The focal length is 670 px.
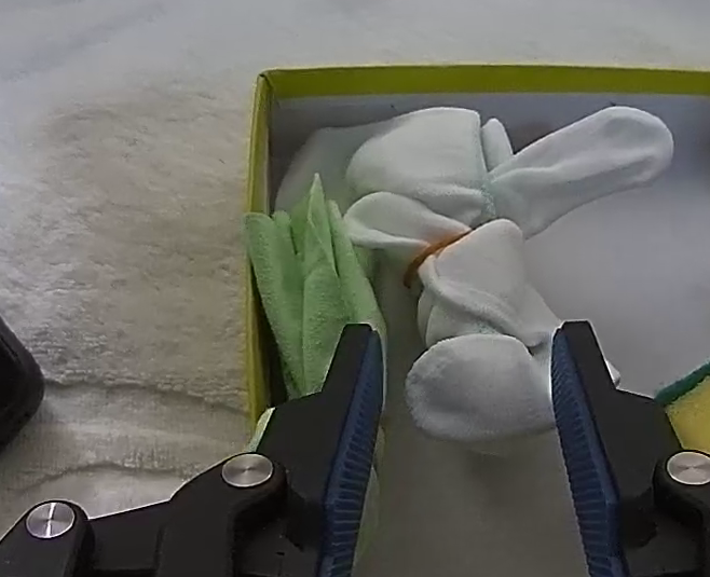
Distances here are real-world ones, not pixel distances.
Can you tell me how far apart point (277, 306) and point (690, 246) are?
0.129m

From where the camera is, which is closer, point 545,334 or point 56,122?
point 545,334

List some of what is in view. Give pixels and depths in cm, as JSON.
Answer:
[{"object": "box", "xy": [663, 230], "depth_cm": 18.9}, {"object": "green cloth", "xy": [309, 274], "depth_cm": 14.1}]

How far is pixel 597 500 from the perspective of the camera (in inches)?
3.13

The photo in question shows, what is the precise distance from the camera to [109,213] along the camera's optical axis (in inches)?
7.28

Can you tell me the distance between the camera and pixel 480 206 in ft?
0.498

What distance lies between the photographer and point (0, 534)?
142 millimetres

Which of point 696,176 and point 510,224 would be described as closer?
point 510,224

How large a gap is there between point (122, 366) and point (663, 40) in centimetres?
24.5

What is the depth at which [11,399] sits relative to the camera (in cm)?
14.8

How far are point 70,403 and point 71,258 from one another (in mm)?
41

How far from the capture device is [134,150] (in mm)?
197

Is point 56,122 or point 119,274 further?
point 56,122

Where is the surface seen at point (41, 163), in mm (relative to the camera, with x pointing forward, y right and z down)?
(192, -101, -35)

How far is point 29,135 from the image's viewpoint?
0.199 metres

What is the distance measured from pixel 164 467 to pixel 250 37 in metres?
0.151

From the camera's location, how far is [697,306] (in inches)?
6.94

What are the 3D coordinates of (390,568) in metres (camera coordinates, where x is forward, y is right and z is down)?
(0.141, 0.006, 0.064)
